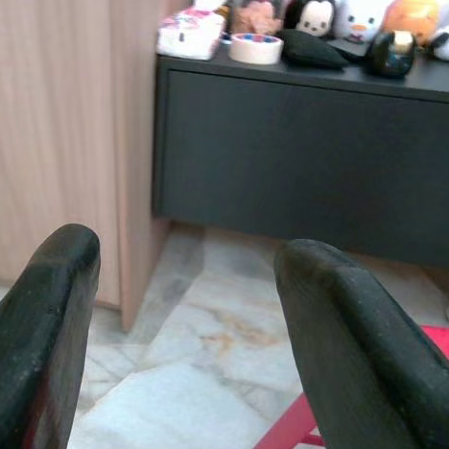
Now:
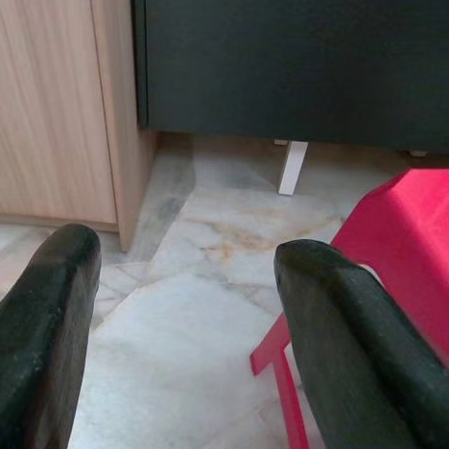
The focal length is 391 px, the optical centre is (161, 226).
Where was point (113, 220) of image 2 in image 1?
[117, 299]
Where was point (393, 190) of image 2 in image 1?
hidden
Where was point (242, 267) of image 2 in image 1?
[240, 361]
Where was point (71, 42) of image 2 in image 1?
[93, 146]
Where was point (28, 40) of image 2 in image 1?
[55, 141]
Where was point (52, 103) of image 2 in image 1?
[70, 193]
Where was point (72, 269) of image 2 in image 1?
on the gripper
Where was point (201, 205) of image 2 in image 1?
[207, 290]
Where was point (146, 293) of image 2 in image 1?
[140, 379]
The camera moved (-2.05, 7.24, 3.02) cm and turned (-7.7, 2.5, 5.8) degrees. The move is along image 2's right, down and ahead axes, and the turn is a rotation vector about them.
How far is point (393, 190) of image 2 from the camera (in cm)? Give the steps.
Same point in image 1: hidden, so can't triangulate
Estimated depth ≈ 35.4 cm
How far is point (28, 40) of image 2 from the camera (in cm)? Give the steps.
Same point in image 1: (55, 141)
Lens distortion: small
Corrected for the turn = (55, 141) rotated by (7.7, -2.5, -5.8) degrees = (21, 95)
Disparity in y = 95 - 40 = 55 px
Pixels from centre = 95 - 226 = -131 px
Depth = (focal length * move down - pixels from centre * move ahead) / disparity = (391 * 7.24 - (-131) * 3.02) / 55 = (2830.84 - (-395.62)) / 55 = 3226.46 / 55 = 58.7 cm
